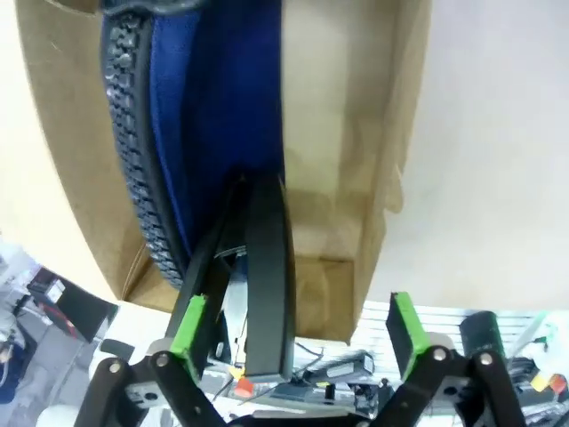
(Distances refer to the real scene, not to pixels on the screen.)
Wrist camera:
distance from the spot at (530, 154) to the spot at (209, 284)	0.230 metres.
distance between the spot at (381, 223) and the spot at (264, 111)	0.095 metres.
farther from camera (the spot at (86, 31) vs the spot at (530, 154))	The spot at (530, 154).
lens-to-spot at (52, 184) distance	0.162 metres.
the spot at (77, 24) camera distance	0.137 metres.
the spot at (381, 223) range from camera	0.155 metres.
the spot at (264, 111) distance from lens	0.184 metres.
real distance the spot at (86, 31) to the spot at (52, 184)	0.099 metres.
